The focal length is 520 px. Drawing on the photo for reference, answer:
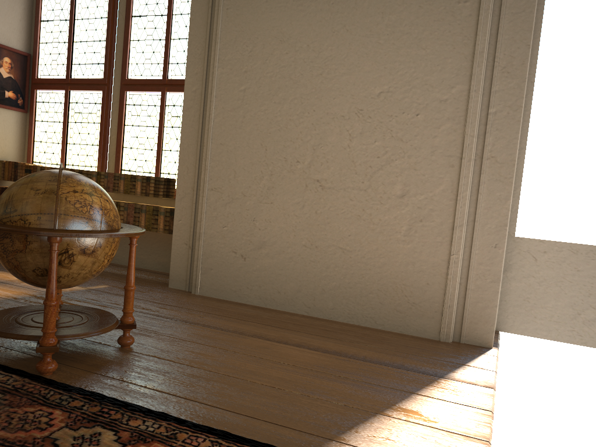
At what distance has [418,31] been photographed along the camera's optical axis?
5.40m

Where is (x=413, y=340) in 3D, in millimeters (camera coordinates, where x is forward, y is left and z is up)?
(5333, -1194, -1099)

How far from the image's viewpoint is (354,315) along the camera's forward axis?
5.77 m

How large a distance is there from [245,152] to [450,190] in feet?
8.02

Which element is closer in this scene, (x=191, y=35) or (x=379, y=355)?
(x=379, y=355)

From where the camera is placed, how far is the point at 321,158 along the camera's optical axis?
19.2 ft

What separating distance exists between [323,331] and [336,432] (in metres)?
2.28

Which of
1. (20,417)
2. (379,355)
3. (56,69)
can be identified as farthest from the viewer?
(56,69)

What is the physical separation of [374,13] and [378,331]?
343cm

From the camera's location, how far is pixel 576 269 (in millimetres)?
5799

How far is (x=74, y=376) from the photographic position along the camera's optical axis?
350 centimetres

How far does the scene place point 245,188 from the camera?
6.23 meters

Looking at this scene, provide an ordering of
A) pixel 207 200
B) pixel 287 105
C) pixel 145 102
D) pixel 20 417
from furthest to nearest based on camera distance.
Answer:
1. pixel 145 102
2. pixel 207 200
3. pixel 287 105
4. pixel 20 417

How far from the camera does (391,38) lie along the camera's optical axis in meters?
5.51

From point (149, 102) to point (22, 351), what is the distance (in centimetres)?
496

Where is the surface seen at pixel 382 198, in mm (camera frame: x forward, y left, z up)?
(5600, -919, 380)

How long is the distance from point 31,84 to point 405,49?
6691mm

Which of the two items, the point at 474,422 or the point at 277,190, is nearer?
the point at 474,422

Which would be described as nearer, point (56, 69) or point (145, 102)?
point (145, 102)

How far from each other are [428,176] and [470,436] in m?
2.91

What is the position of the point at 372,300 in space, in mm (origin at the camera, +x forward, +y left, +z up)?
(5680, -817, -735)

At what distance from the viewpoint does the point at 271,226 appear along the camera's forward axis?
6116 mm

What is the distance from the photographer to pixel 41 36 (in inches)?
343
